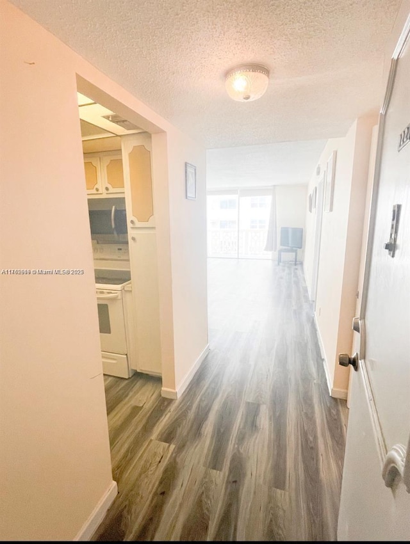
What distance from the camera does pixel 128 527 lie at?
3.97 feet

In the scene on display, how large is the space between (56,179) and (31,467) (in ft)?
3.43

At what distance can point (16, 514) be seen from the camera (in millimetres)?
855

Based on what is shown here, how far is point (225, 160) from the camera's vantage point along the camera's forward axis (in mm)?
4227

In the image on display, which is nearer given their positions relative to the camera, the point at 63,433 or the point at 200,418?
the point at 63,433

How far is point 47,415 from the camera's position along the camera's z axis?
0.97 meters

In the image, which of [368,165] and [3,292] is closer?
[3,292]

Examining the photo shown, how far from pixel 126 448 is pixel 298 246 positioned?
685cm

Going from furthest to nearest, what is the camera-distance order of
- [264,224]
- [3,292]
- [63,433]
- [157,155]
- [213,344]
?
[264,224]
[213,344]
[157,155]
[63,433]
[3,292]

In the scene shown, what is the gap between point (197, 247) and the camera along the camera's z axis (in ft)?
8.06

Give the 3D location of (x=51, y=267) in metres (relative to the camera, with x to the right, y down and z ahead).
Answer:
(-0.58, -0.02, 0.96)

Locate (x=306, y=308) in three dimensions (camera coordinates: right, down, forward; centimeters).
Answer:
(168, 60, 421)

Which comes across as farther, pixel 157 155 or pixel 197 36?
pixel 157 155

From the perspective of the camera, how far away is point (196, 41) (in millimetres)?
974

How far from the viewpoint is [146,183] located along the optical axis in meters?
2.05

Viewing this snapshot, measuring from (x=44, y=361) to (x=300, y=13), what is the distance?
4.93 feet

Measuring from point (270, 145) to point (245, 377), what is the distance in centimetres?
278

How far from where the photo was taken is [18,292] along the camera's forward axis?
2.79 feet

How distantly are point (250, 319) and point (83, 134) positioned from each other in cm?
302

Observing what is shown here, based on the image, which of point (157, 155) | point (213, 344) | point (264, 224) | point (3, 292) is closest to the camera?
point (3, 292)

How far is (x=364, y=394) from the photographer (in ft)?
2.89

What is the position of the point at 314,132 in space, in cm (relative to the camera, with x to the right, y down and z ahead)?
(88, -112, 205)

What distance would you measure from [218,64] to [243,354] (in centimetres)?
255
